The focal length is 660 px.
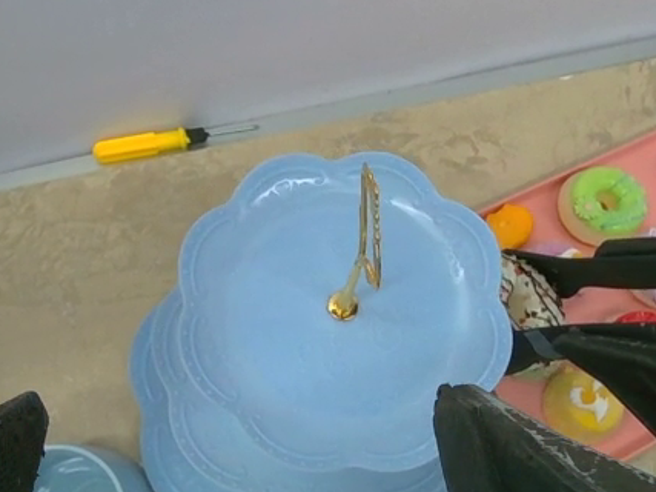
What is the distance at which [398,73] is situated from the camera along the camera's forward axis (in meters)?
0.619

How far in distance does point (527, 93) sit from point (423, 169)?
13.2cm

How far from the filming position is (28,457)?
5.09 inches

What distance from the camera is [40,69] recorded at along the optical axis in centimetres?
48.9

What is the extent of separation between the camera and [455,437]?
5.60 inches

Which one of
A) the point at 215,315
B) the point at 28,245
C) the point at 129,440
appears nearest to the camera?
the point at 215,315

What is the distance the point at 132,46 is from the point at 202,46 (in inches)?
2.10

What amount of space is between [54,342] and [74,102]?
193mm

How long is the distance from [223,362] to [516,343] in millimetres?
148

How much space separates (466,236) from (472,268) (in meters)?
0.016

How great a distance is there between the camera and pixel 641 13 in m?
0.650

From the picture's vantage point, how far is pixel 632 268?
321 mm

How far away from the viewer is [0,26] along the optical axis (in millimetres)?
442

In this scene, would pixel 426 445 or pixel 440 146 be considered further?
pixel 440 146

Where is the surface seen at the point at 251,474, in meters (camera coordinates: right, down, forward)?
(-0.042, 0.122, 0.345)

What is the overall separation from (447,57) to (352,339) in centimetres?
39.4

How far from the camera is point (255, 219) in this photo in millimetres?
327

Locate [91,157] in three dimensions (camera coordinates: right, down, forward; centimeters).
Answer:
(-21.0, -7.8, 57.6)

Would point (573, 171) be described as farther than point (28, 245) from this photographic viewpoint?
Yes

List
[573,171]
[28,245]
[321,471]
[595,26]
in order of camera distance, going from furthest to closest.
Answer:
[595,26], [573,171], [28,245], [321,471]

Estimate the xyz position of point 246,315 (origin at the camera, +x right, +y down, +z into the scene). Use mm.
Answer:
(-39, 33, 307)

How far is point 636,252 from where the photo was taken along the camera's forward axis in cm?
31.9
